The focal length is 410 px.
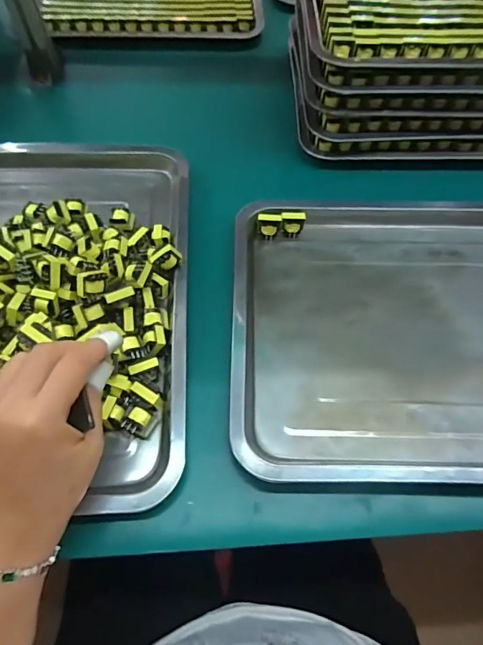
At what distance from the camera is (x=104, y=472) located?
31.3cm

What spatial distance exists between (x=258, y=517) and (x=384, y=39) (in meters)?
0.470

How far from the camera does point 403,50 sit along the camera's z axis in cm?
42.4

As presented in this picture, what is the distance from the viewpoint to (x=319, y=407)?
343 millimetres

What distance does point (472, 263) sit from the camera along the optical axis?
432mm

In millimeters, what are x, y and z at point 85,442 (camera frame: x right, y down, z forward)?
(-97, 75, 255)

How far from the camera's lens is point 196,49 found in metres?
0.628

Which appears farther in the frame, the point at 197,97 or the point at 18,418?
the point at 197,97

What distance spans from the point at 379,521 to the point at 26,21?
0.685 metres

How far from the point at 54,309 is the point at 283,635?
342 millimetres

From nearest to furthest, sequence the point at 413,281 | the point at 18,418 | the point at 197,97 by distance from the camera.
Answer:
the point at 18,418
the point at 413,281
the point at 197,97

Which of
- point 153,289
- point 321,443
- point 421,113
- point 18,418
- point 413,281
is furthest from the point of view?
point 421,113

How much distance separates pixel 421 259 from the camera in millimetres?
431

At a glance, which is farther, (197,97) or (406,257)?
(197,97)

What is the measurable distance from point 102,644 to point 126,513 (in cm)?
33.9

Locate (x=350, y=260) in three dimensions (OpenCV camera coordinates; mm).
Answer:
(113, -64, 426)

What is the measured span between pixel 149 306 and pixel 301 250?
17.0cm

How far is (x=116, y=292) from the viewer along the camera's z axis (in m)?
0.355

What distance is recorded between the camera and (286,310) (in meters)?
0.399

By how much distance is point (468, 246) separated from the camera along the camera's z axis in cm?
44.3

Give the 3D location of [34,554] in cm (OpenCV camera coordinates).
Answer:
(-12.3, 13.7, 24.3)

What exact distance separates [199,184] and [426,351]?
0.415 m

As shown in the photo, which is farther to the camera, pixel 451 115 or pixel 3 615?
pixel 451 115
